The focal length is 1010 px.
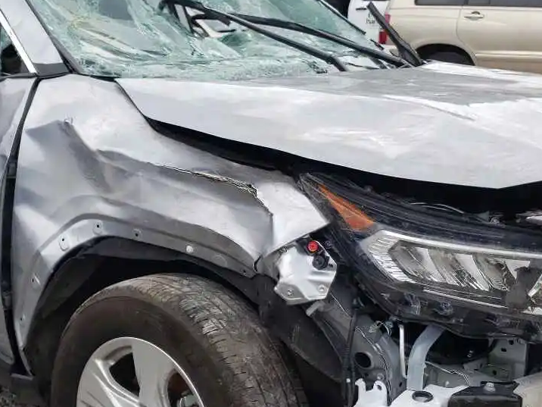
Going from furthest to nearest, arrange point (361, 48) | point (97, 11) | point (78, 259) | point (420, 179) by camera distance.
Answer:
point (361, 48) → point (97, 11) → point (78, 259) → point (420, 179)

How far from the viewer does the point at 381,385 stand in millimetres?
2305

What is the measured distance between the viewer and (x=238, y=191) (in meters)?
2.45

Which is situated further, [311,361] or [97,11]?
[97,11]

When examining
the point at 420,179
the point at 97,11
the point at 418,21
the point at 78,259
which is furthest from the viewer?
the point at 418,21

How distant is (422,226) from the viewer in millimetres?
2320

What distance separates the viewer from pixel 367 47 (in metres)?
3.83

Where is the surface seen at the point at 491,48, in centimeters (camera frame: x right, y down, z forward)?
(221, -156, 1046)

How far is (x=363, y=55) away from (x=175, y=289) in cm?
156

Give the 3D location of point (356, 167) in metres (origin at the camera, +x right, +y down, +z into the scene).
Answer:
(0.19, -0.08, 2.34)

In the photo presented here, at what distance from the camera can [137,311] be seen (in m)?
2.49

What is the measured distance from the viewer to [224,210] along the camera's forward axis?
245 cm

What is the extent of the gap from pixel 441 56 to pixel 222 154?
8.79m

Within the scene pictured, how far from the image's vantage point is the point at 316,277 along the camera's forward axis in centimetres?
229

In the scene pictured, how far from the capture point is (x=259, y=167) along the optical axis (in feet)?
8.19

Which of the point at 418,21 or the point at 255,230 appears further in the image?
the point at 418,21

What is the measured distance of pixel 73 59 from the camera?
2918 mm

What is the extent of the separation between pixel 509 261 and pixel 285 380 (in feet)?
1.89

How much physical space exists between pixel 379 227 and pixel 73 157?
897 mm

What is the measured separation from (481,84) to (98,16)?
1.21 metres

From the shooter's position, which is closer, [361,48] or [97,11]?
[97,11]

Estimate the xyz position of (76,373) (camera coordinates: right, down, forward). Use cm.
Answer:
(-52, 45, 267)

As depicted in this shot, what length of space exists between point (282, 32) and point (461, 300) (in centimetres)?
165
